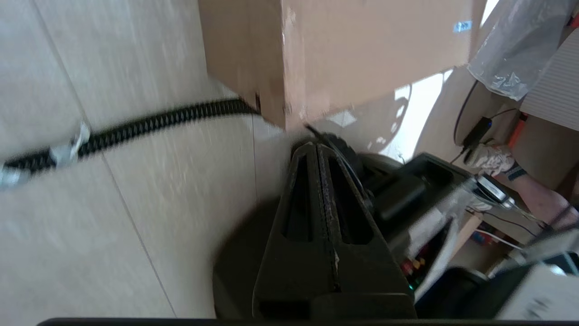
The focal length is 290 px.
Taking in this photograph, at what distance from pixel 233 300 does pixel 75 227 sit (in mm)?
248

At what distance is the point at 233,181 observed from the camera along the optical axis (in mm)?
495

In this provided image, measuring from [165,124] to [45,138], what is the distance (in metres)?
0.120

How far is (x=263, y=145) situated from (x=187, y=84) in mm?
165

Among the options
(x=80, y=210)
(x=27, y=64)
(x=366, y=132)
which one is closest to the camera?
(x=27, y=64)

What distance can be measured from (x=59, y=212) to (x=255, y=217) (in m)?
0.295

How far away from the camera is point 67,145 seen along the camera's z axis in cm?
33.4

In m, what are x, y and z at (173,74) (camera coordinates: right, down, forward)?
(-0.133, -0.114, 0.362)

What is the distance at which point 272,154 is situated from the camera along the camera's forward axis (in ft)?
1.698

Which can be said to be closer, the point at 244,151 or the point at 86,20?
the point at 86,20

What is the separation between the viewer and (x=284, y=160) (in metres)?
0.539

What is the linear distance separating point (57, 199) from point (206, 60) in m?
0.246

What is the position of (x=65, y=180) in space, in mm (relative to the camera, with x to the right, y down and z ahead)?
(-260, 13, 357)

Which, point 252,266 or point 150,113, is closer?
point 150,113

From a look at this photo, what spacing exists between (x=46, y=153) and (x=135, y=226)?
6.14 inches

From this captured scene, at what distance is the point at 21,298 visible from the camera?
39.7 cm

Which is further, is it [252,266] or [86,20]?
[252,266]

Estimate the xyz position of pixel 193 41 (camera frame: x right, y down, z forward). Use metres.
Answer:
(-0.108, -0.152, 0.357)

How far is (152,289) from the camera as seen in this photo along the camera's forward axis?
50.1 cm

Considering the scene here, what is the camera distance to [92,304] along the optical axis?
0.458 m

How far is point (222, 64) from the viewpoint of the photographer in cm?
32.6

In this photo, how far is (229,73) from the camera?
0.315m

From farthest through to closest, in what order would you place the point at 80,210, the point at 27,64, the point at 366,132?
1. the point at 366,132
2. the point at 80,210
3. the point at 27,64
